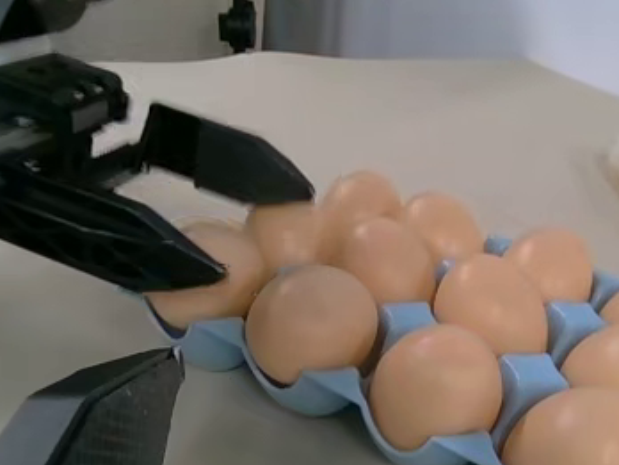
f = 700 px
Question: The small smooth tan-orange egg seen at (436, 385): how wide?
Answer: ~4.2 centimetres.

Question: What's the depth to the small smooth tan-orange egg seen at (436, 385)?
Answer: ~21.8 centimetres.

